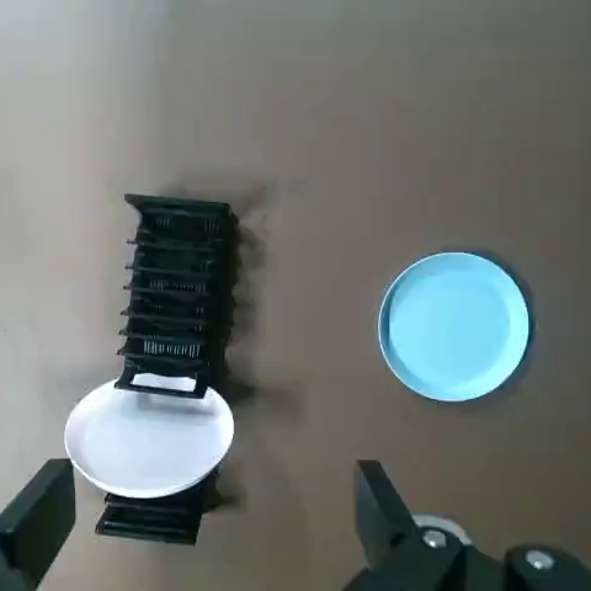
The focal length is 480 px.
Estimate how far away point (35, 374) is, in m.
0.634
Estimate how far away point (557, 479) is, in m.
0.608
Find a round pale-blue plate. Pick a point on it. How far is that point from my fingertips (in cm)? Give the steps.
Where the fingertips would meet: pixel (218, 464), depth ≈ 15.6 cm
Round pale-blue plate: pixel (454, 314), depth ≈ 60.3 cm
Ahead = object depth - fingertip depth = 60.3 - 15.6 = 44.7 cm
Right of the fingertips ≈ 27.6 cm
Down from the fingertips ≈ -3.3 cm
Total distance = sqrt(ahead^2 + right^2 + down^2) = sqrt(44.7^2 + 27.6^2 + (-3.3)^2) = 52.6 cm
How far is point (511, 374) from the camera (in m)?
0.606
